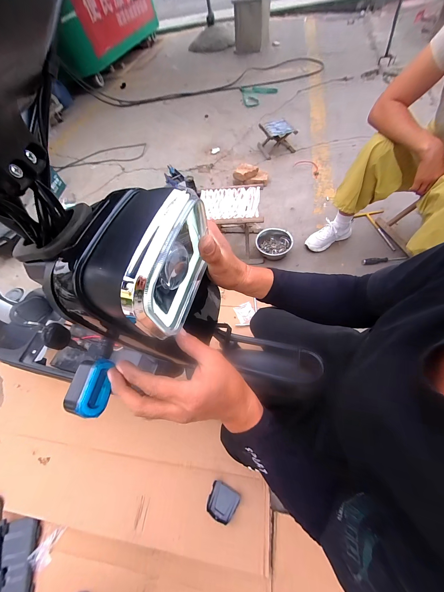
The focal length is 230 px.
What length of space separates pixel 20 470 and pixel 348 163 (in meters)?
2.327

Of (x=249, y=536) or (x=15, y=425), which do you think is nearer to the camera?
(x=249, y=536)

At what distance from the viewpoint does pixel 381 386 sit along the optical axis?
25.8cm

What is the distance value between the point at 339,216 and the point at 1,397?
168.7 cm

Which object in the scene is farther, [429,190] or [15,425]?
[15,425]

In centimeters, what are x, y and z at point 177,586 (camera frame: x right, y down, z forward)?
(-12.3, 79.7, 62.0)

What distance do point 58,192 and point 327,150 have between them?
196.5cm

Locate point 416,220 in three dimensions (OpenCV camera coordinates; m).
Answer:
(0.952, -0.367, 1.106)

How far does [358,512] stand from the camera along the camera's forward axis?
0.256 m

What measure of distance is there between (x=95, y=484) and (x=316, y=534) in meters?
0.767

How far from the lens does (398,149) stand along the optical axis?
2.500 ft

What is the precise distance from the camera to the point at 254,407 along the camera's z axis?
0.284 m

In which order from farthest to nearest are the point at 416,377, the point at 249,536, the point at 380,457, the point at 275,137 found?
1. the point at 275,137
2. the point at 249,536
3. the point at 380,457
4. the point at 416,377

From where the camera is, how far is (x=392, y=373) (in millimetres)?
246

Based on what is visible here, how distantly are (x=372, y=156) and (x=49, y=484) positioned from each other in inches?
61.55

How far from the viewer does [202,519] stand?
660mm

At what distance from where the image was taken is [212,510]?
0.661 meters

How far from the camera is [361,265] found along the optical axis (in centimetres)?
108.1

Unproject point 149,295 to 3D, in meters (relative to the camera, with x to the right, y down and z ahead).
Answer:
(-0.062, 0.000, 0.193)

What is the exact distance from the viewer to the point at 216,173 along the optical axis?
157.2cm

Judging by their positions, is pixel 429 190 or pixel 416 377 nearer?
pixel 416 377

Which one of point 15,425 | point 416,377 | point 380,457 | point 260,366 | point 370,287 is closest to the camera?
point 416,377

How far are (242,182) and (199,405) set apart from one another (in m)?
1.505
